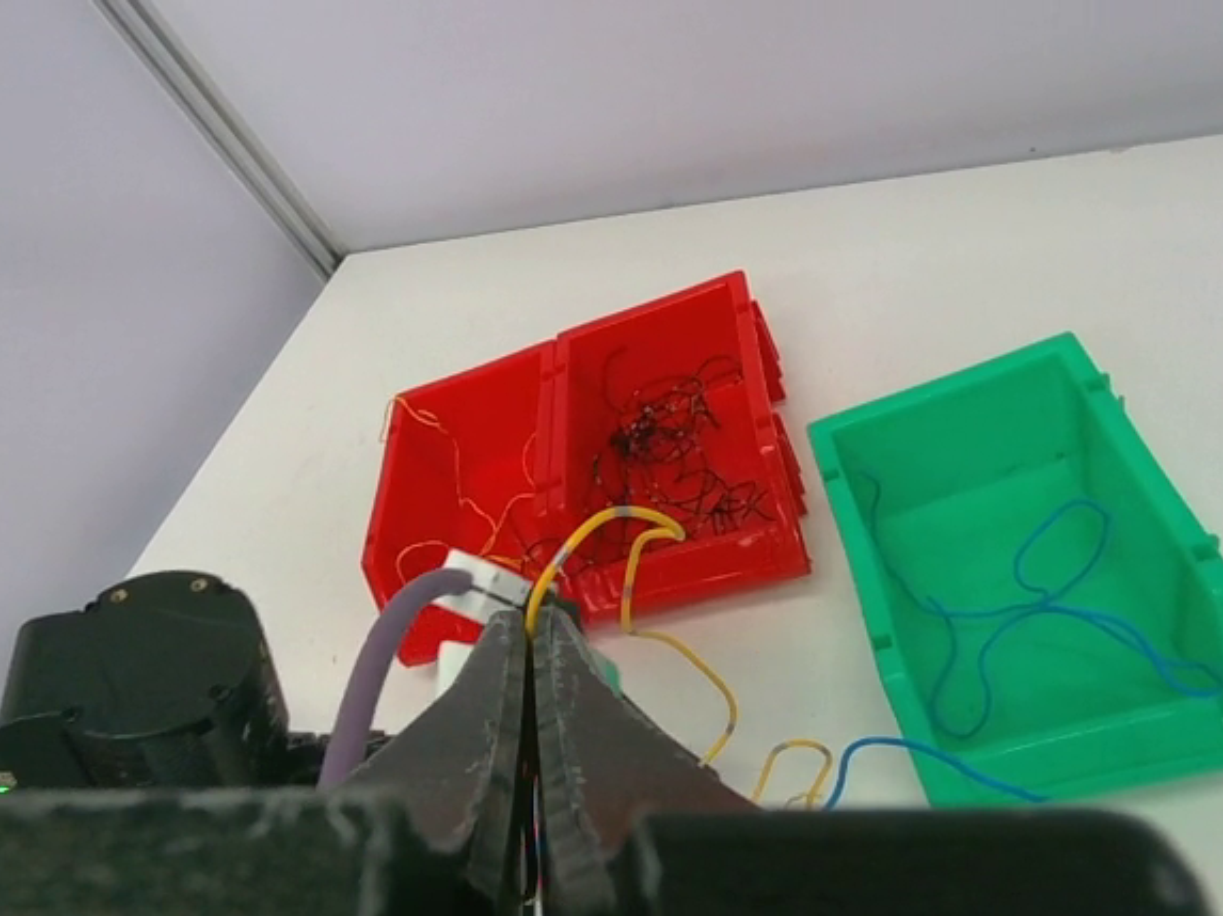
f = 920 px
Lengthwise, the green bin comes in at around 183 mm.
